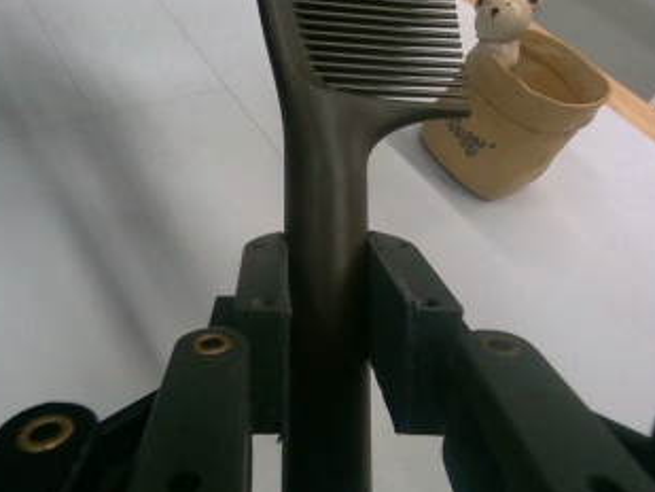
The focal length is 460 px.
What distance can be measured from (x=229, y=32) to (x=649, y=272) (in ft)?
1.101

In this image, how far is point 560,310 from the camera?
0.271m

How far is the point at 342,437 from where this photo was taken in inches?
3.36

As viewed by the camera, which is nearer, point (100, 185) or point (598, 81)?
point (100, 185)

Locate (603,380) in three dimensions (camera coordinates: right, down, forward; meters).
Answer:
(0.141, 0.070, 0.250)

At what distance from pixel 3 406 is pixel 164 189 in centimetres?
13.1

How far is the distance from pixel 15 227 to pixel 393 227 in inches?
8.00

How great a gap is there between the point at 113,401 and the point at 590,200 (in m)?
0.325

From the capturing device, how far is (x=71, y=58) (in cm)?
29.6

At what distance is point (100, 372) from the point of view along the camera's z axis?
187 mm

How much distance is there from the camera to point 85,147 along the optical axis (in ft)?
0.838

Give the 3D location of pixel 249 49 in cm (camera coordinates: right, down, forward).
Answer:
(-6.0, -15.0, 34.8)

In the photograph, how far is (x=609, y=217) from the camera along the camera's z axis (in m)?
0.331

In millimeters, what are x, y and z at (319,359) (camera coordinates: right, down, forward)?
(-2, 21, 87)

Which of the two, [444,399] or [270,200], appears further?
[270,200]

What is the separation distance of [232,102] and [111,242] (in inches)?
5.32

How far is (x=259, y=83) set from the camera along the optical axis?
326mm

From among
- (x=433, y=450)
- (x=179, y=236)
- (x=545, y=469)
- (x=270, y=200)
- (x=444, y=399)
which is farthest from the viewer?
(x=270, y=200)

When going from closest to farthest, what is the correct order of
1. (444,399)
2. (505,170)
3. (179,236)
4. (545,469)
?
(545,469) → (444,399) → (179,236) → (505,170)

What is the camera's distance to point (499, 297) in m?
0.265

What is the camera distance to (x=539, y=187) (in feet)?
1.087

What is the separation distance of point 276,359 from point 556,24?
1884mm

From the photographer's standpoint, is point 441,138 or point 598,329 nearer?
point 598,329
